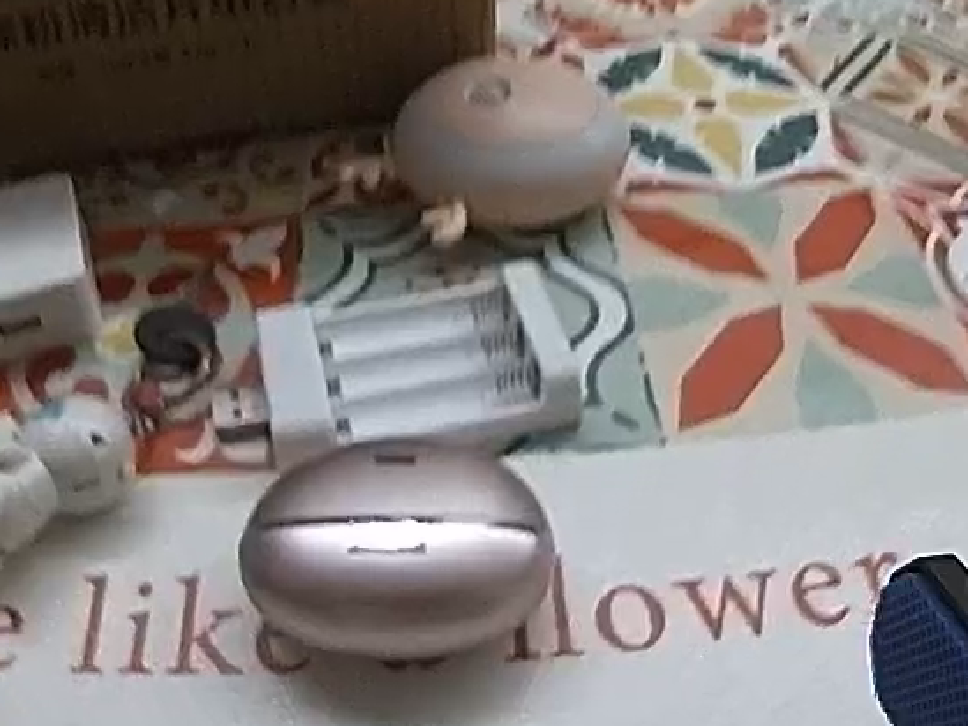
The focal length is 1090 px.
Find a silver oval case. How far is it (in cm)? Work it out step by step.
Position in the image: (395, 570)
Edges: (237, 555), (556, 555)
Size in the image = 556 − 237 = 319 px
Real size ≈ 6.2 cm
Distance = focal length × real size ÷ size in the image = 1090 × 6.2 ÷ 319 = 21.2 cm
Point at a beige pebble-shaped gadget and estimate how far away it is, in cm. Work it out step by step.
Position in the image: (510, 136)
Edges: (404, 100), (619, 181)
Size in the image = √((619 − 404)² + (181 − 100)²) = 230 px
Real size ≈ 6.8 cm
Distance = focal length × real size ÷ size in the image = 1090 × 6.8 ÷ 230 = 32.2 cm
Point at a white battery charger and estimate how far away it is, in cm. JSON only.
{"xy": [411, 363], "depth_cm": 26.8}
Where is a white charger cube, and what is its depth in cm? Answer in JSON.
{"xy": [7, 265], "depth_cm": 28.5}
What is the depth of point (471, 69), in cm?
32.6
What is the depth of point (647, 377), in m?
0.269
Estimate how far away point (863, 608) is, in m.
0.212
